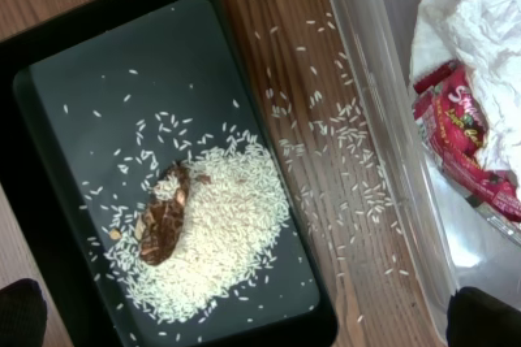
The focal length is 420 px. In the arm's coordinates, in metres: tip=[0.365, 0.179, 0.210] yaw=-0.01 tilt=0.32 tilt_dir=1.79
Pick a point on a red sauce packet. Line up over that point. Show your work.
Red sauce packet: at (448, 116)
Where the gripper would land: (271, 160)
Error right in the image ~ 0.111 m
Error up in the image ~ 0.035 m
Image right, in the arm's axes = (cos(yaw), sin(yaw)) = (cos(-0.01), sin(-0.01)) = (1.000, -0.010)
Image up, in the arm's axes = (-sin(yaw), cos(yaw)) = (0.010, 1.000)
Move = error right * image right + error up * image up = 0.111 * (1.000, -0.010) + 0.035 * (0.010, 1.000) = (0.111, 0.034) m
Goal = tip + move = (0.365, 0.179) + (0.111, 0.034) = (0.476, 0.213) m
Distance to move = sqrt(0.111**2 + 0.034**2) = 0.116 m
Lined up to begin with (within 0.02 m)? 0.116 >= 0.02, so no
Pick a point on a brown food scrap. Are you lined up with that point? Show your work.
Brown food scrap: at (162, 218)
Where the gripper would land: (271, 160)
Error right in the image ~ -0.075 m
Error up in the image ~ -0.039 m
Image right, in the arm's axes = (cos(yaw), sin(yaw)) = (cos(-0.01), sin(-0.01)) = (1.000, -0.010)
Image up, in the arm's axes = (-sin(yaw), cos(yaw)) = (0.010, 1.000)
Move = error right * image right + error up * image up = -0.075 * (1.000, -0.010) + (-0.039) * (0.010, 1.000) = (-0.075, -0.038) m
Goal = tip + move = (0.365, 0.179) + (-0.075, -0.038) = (0.290, 0.141) m
Distance to move = sqrt((-0.075)**2 + (-0.038)**2) = 0.084 m
Lined up (within 0.02 m)? 0.084 >= 0.02, so no
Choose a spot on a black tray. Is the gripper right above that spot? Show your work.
Black tray: at (150, 30)
Where the gripper would land: (271, 160)
Error right in the image ~ -0.086 m
Error up in the image ~ 0.091 m
Image right, in the arm's axes = (cos(yaw), sin(yaw)) = (cos(-0.01), sin(-0.01)) = (1.000, -0.010)
Image up, in the arm's axes = (-sin(yaw), cos(yaw)) = (0.010, 1.000)
Move = error right * image right + error up * image up = -0.086 * (1.000, -0.010) + 0.091 * (0.010, 1.000) = (-0.085, 0.092) m
Goal = tip + move = (0.365, 0.179) + (-0.085, 0.092) = (0.280, 0.271) m
Distance to move = sqrt((-0.085)**2 + 0.092**2) = 0.125 m
Lined up (within 0.02 m)? 0.125 >= 0.02, so no
